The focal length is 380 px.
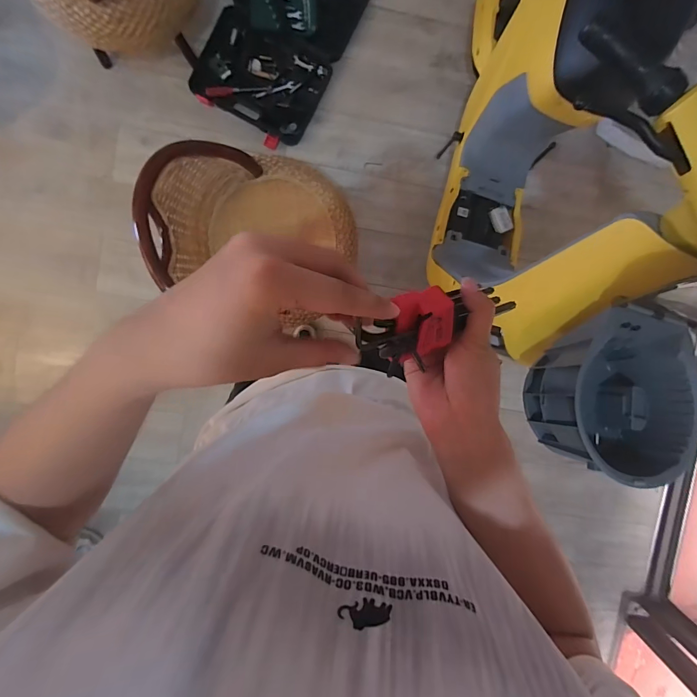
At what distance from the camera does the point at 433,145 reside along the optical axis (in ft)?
4.336

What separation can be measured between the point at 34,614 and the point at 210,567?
0.082 m

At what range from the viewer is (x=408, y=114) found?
4.349 feet

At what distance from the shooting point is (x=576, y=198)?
53.65 inches

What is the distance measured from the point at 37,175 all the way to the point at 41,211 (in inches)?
4.66

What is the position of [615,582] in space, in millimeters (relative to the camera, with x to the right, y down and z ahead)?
(1191, 1032, 1619)

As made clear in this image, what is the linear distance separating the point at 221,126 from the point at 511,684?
152.3cm

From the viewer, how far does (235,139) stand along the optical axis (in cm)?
131.0

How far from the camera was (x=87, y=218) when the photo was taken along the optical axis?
141.5cm

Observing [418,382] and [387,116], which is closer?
[418,382]

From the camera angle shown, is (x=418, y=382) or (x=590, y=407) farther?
(x=590, y=407)

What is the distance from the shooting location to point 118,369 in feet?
0.692

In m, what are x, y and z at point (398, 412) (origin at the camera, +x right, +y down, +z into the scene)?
(0.055, 0.067, 0.395)

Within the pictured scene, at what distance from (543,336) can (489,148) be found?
2.036ft

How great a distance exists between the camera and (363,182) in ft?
4.475

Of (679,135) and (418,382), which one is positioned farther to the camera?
(679,135)

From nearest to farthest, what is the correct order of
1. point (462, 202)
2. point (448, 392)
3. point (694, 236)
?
point (448, 392)
point (694, 236)
point (462, 202)

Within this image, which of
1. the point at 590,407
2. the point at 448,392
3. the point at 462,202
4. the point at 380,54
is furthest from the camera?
the point at 380,54

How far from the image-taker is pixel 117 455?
30.1cm

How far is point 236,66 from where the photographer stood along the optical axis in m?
1.283

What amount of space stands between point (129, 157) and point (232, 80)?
46.5 cm

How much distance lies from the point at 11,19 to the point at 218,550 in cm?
211.2

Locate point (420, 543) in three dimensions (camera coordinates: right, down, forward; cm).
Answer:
(5.2, 13.7, 26.7)
